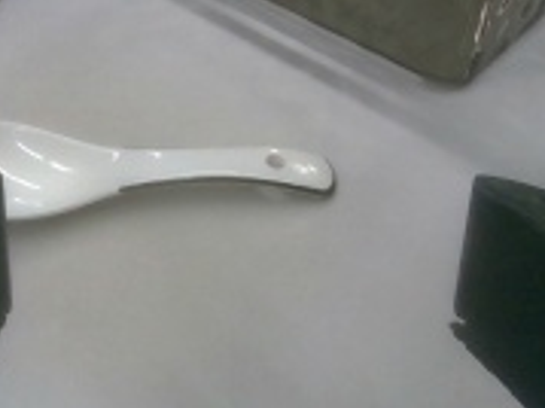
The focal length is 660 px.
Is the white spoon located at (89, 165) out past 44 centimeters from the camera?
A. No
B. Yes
A.
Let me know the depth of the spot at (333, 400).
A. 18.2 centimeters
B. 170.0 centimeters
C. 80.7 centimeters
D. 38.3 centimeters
A.
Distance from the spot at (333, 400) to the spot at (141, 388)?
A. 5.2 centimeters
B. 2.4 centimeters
A.
